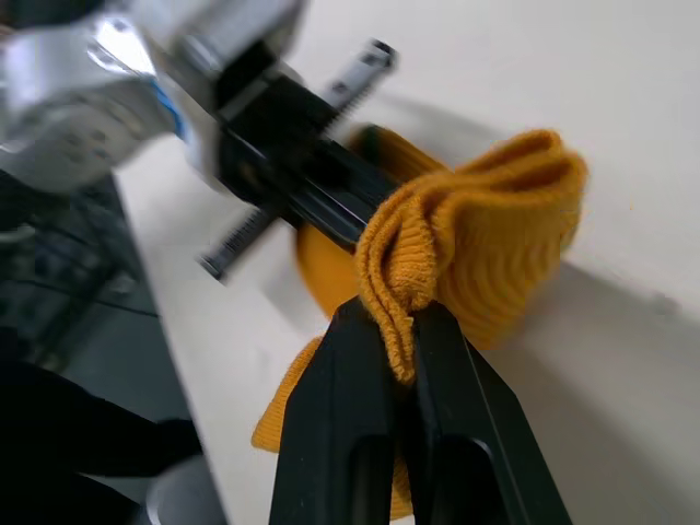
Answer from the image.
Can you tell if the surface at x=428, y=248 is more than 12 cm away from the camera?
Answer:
no
